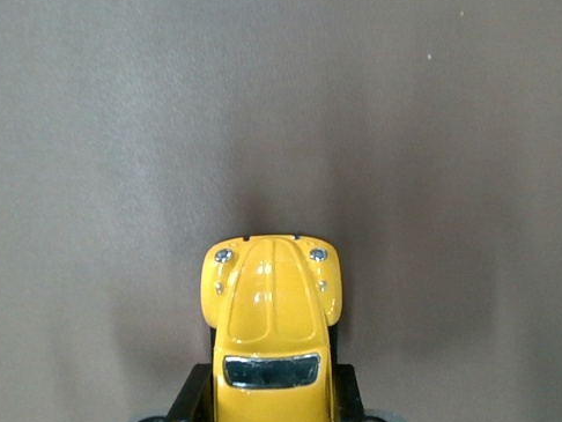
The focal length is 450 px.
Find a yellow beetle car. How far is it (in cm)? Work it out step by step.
Position in the image: (270, 286)
Opposite edges: (213, 363), (331, 363)
Span in pixels = 331 - 213 = 118 px
True span ≈ 3.6 cm
Distance = focal length · true span / span in pixels = 450 · 3.6 / 118 = 13.7 cm
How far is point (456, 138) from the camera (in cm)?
16.1
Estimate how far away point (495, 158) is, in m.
0.164
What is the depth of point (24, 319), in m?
0.158
